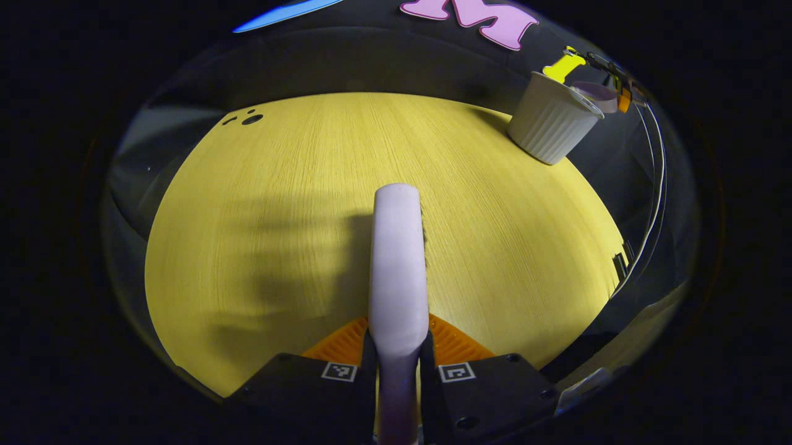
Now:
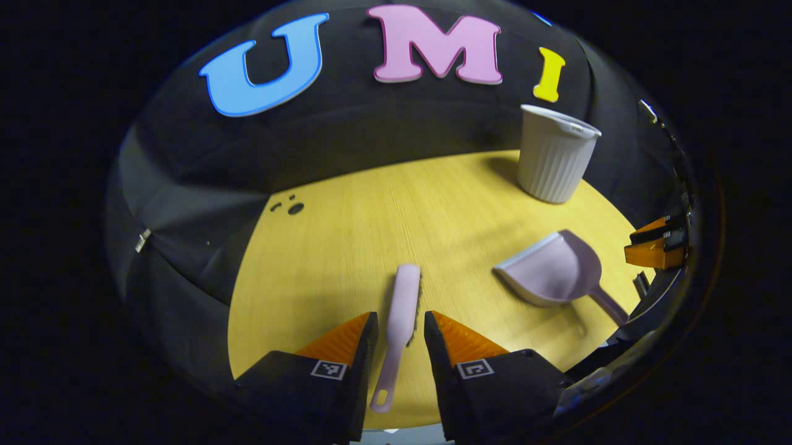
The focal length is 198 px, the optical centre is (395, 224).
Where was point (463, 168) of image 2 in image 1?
[453, 110]
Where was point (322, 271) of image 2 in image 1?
[271, 185]
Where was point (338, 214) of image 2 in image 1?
[305, 126]
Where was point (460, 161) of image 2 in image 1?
[449, 104]
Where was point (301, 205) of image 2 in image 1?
[258, 117]
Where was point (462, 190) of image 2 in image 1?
[455, 127]
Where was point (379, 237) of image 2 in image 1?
[358, 149]
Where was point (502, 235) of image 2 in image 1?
[503, 175]
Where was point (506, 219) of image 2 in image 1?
[504, 163]
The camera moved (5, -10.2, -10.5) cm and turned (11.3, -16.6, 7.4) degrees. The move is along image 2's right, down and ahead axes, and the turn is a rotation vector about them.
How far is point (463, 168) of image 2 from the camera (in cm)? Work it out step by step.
Match in image 1: (453, 110)
Lens distortion: too large to triangulate
Depth by eye ≈ 57.5 cm
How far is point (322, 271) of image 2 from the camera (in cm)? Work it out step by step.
Match in image 1: (271, 185)
Lens distortion: too large to triangulate
Depth by eye ≈ 37.3 cm
